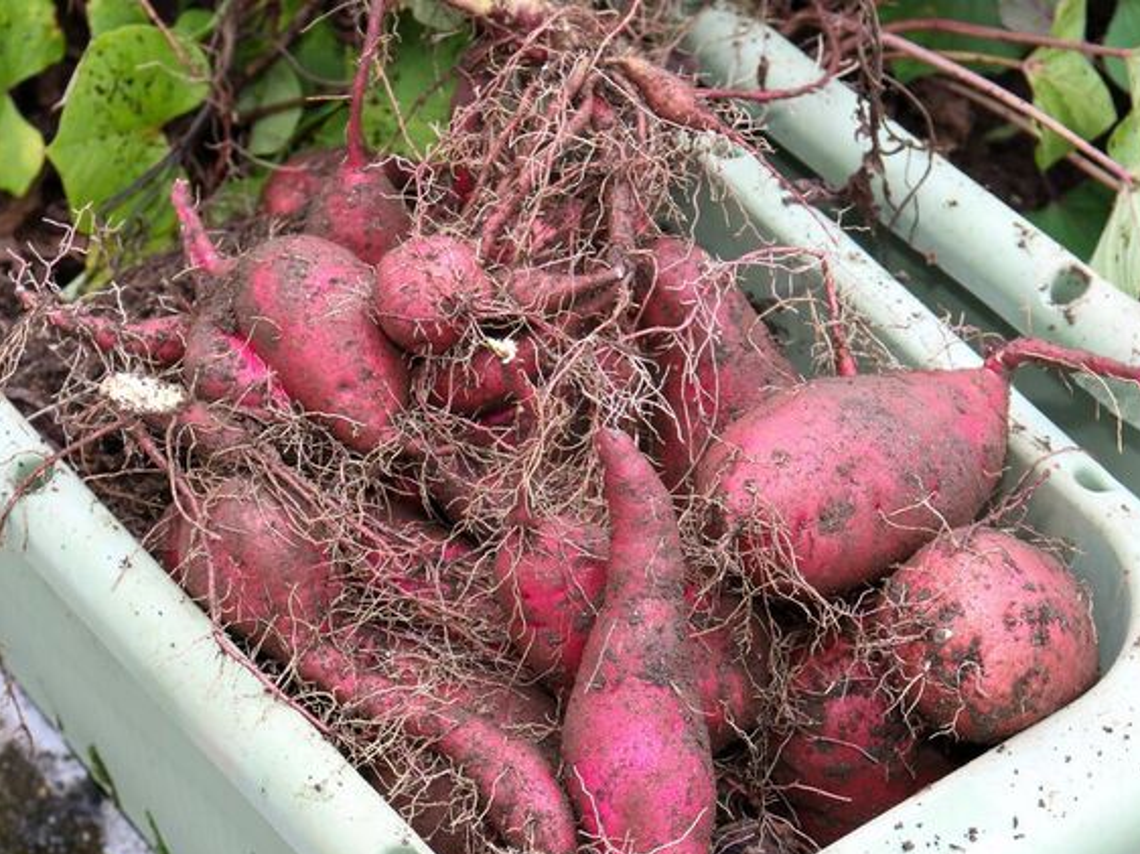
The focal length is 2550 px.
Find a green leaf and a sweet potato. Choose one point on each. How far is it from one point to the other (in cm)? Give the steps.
Green leaf: pixel (124, 116), depth ≈ 118.9 cm
Sweet potato: pixel (644, 706), depth ≈ 93.4 cm
Gap across the image ≈ 34.3 cm
Depth gap = 118.9 − 93.4 = 25.5 cm
Total distance = √(gap across the image² + depth gap²) = √(34.3² + 25.5²) = 42.7 cm
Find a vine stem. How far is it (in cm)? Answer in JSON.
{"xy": [1007, 102], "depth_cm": 114.9}
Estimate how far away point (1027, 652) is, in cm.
93.1
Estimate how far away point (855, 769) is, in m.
0.969
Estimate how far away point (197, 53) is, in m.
1.201
